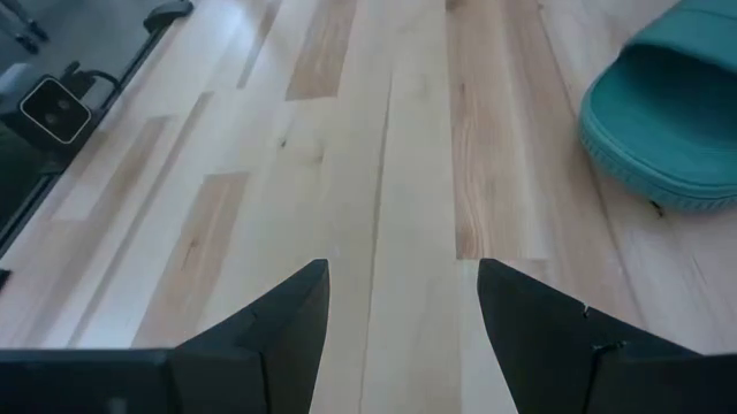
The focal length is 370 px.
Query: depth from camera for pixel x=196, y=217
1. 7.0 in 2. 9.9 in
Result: 2. 9.9 in
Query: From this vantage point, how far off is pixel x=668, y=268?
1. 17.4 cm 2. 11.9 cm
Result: 1. 17.4 cm
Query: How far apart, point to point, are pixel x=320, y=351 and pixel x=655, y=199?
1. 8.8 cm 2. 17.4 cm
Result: 2. 17.4 cm
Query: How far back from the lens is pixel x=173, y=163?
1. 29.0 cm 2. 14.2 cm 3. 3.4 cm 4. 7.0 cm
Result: 1. 29.0 cm
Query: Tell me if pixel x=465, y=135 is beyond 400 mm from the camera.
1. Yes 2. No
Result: 2. No
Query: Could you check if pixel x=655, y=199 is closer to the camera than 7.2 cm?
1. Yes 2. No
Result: 2. No
